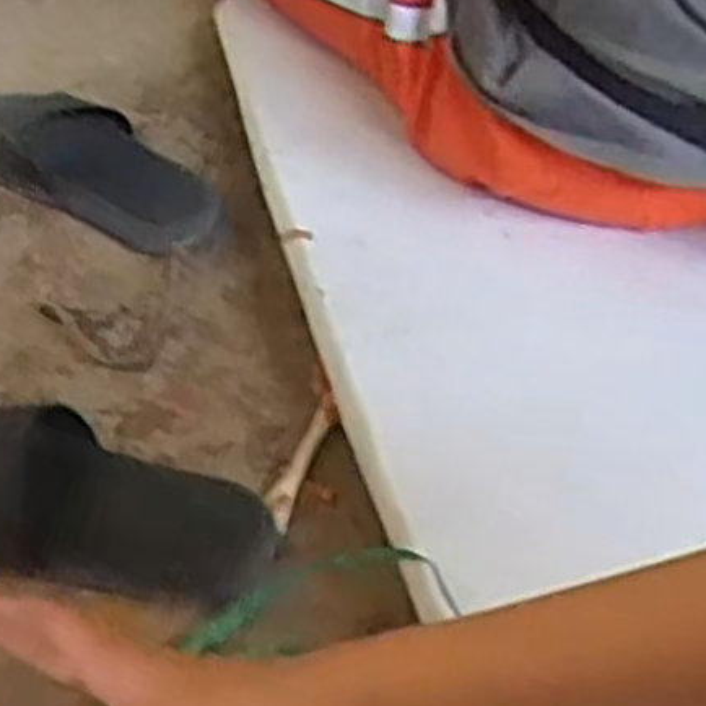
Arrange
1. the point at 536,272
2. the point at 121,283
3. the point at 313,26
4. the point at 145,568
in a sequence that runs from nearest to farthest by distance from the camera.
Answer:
the point at 145,568
the point at 536,272
the point at 121,283
the point at 313,26

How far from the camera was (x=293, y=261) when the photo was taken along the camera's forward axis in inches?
34.64

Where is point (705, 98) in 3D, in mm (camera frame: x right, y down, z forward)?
(217, -158, 748)

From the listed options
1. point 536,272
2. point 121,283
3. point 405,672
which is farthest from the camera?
point 121,283

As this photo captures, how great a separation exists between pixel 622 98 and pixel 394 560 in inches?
12.78

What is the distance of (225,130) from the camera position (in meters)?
1.046

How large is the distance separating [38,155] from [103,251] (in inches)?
4.28

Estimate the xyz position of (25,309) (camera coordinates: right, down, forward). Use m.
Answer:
(-0.257, -0.034, 0.899)

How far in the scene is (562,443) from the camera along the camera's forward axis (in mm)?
776

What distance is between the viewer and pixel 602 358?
78.6 centimetres

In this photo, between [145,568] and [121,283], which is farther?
[121,283]

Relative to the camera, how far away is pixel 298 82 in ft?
3.320

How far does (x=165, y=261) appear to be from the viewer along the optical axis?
93.7 centimetres

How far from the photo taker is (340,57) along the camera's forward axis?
1.029m

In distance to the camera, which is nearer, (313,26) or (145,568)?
(145,568)

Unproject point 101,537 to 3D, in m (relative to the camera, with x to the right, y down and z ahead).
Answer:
(-0.160, 0.117, 0.738)

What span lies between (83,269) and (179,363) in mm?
134

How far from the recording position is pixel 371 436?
75.5 cm

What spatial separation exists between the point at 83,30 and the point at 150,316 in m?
0.468

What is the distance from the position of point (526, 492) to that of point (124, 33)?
0.694 m

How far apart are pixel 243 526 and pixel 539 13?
0.381 m

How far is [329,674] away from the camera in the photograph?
1.302 ft

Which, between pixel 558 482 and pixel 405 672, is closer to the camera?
pixel 405 672
